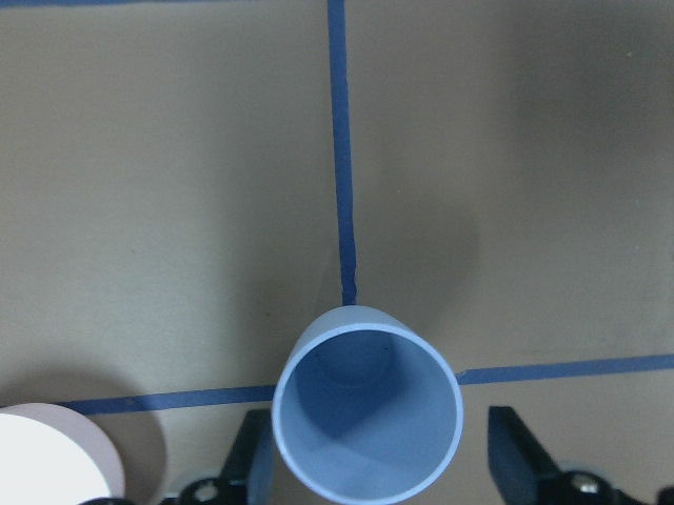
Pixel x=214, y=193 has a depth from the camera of 12.0 in.
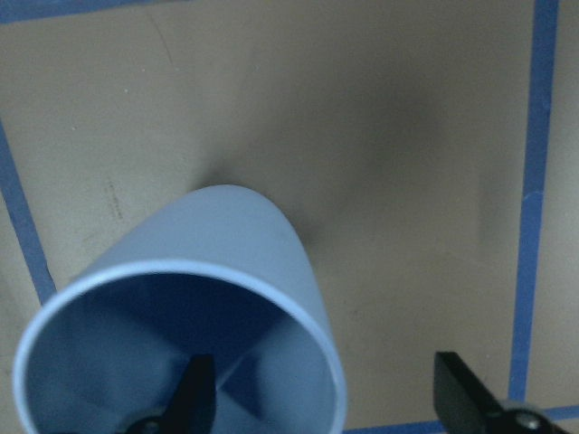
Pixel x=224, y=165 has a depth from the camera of 7.3 in.
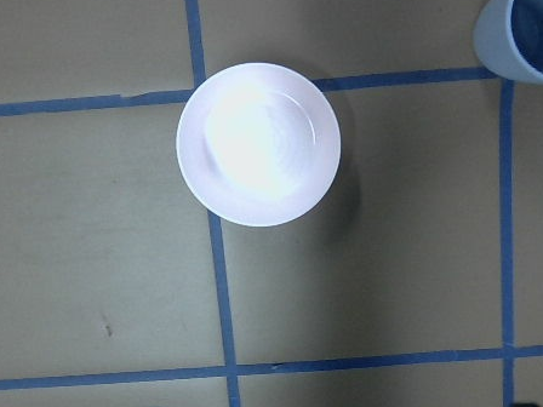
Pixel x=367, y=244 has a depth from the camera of 18.2 in.
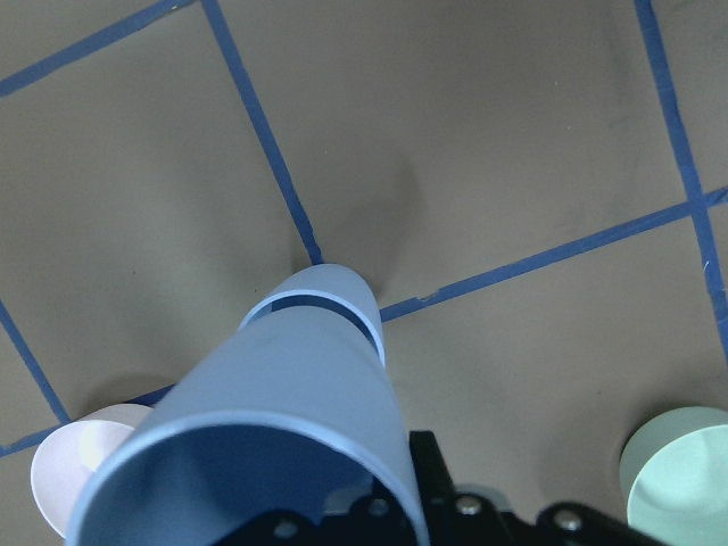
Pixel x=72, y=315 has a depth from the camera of 15.3 in.
